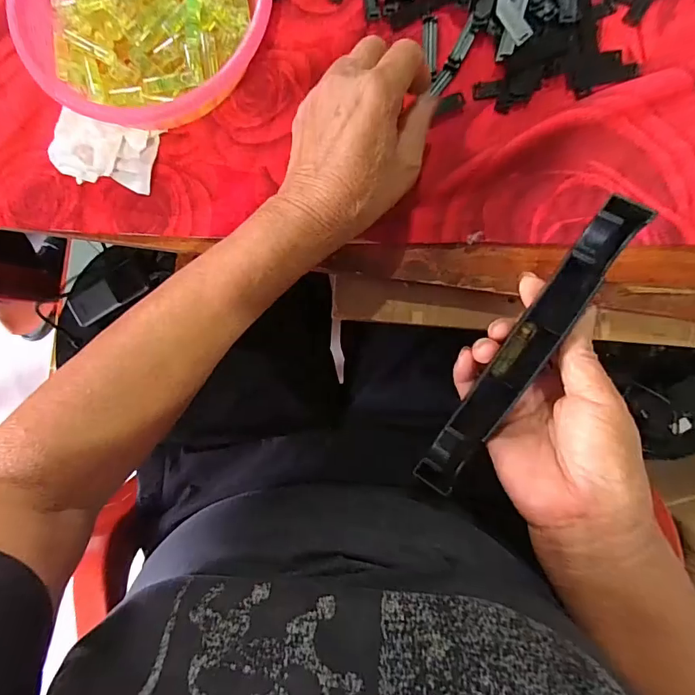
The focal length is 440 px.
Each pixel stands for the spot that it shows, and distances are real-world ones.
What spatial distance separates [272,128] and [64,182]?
0.536 feet

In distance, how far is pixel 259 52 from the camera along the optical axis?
318 millimetres

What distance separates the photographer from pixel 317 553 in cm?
25.6

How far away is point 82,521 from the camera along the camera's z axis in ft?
0.707

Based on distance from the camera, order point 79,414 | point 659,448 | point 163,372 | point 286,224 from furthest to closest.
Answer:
point 659,448, point 286,224, point 163,372, point 79,414

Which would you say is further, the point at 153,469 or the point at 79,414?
the point at 153,469

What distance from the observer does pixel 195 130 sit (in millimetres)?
318

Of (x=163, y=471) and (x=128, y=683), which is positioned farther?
(x=163, y=471)

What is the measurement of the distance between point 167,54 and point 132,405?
0.819ft

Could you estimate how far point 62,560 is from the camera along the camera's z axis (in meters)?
0.199

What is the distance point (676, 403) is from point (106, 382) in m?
0.712

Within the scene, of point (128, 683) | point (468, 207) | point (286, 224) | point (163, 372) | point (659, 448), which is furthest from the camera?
point (659, 448)

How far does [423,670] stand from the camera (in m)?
0.196

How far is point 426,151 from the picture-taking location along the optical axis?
327 mm

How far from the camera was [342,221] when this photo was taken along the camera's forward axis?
26.3 cm

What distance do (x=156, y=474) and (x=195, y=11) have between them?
1.182 feet

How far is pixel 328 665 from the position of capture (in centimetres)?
19.3

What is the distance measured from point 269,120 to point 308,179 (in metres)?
0.098

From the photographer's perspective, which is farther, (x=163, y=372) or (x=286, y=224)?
(x=286, y=224)

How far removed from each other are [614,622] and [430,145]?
309 mm

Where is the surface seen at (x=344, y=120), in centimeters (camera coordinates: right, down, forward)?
(-0.5, -13.1, 25.6)

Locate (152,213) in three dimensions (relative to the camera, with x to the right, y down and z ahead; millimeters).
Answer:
(-150, -103, 315)

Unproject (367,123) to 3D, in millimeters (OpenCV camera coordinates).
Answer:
(8, -127, 252)
